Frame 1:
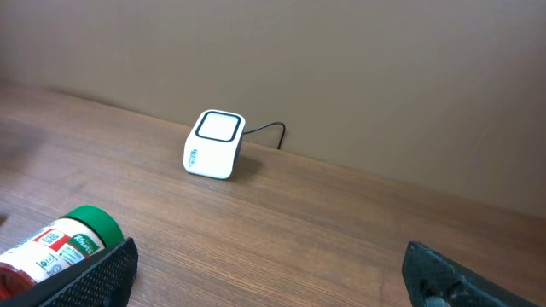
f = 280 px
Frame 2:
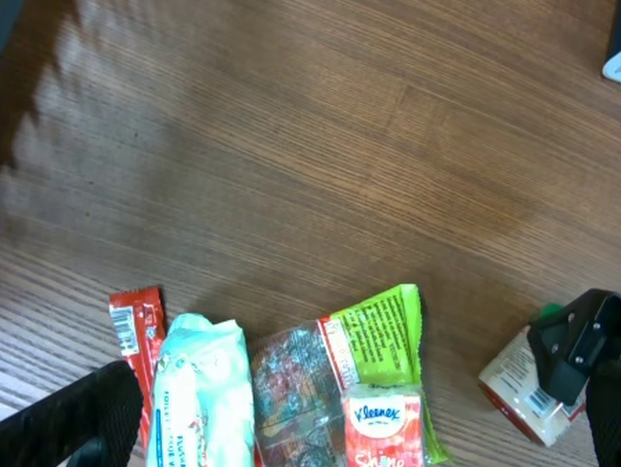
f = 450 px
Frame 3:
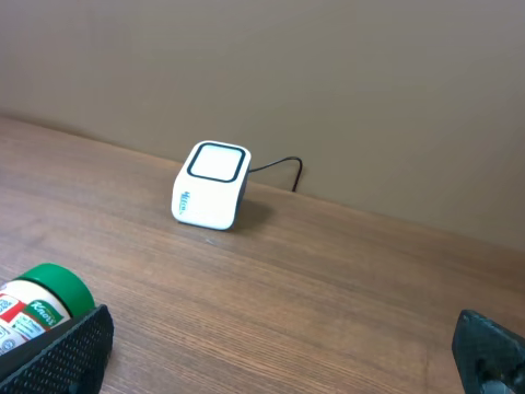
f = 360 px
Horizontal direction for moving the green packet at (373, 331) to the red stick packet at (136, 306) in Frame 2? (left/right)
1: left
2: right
1: left
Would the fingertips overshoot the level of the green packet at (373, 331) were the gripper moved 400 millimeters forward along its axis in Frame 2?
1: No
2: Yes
2: Yes
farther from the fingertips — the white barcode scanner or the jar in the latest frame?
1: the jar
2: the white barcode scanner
2: the white barcode scanner
